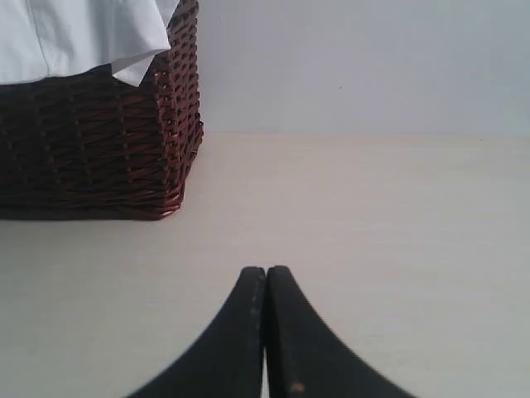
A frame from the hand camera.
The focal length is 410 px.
For it to be horizontally centred in the picture, the white T-shirt located at column 50, row 37 would have to travel to the right.
Decreasing the gripper's distance from the basket located at column 96, row 147 requires a lateral move to the left.
Vertical direction of the basket located at column 96, row 147 from the white T-shirt located at column 50, row 37 in the frame: down
